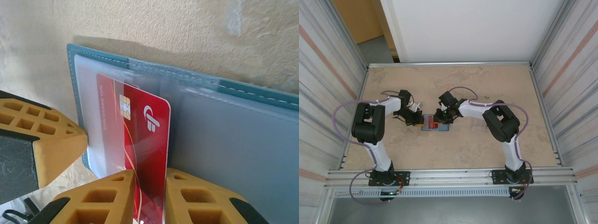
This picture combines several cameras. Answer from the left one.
Input: Straight-line distance, gripper fingertips to the red credit card located at (145, 135)? Tell me briefly.
Output: My estimate: 1.0 in.
